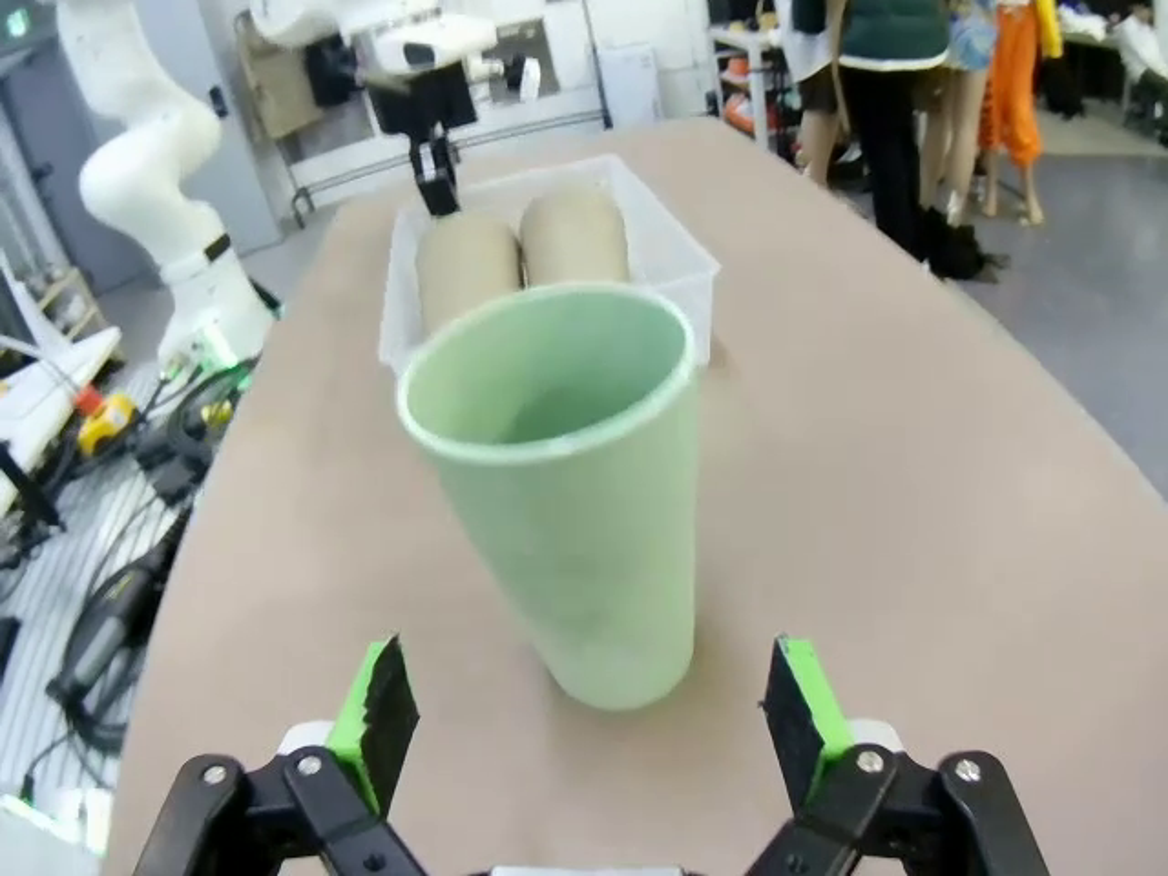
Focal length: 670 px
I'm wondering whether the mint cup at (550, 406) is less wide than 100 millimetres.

yes

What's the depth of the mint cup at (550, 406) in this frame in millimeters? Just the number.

232

